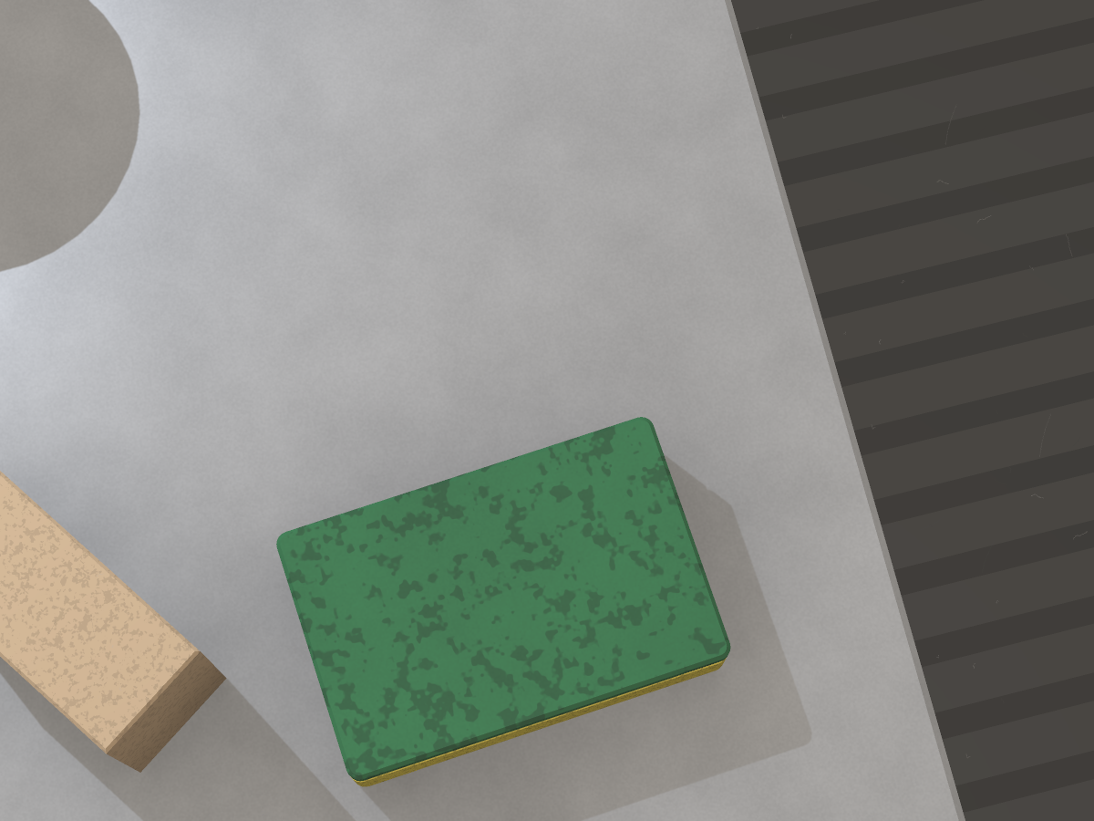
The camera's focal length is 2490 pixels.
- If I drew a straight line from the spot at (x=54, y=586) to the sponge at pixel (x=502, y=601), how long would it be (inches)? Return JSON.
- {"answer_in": 4.2}
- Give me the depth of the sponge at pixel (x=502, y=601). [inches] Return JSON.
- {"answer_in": 23.8}
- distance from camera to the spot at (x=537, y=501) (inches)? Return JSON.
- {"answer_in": 24.1}
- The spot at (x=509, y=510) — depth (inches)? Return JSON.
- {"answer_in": 24.0}
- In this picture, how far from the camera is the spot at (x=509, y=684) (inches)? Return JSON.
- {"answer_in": 23.7}
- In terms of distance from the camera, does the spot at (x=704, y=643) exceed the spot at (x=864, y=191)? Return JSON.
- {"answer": false}
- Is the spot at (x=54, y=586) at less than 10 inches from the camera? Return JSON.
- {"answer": false}
